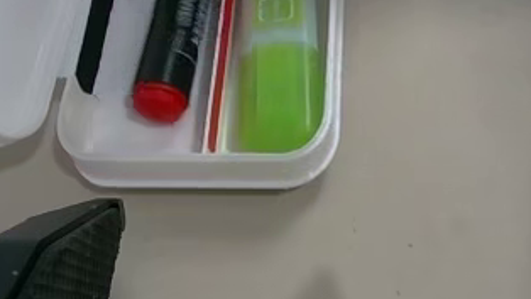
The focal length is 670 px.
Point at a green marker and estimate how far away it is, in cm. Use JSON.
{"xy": [281, 75], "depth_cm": 21.5}
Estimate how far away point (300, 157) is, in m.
0.20
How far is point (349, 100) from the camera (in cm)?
22.2
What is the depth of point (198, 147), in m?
0.22
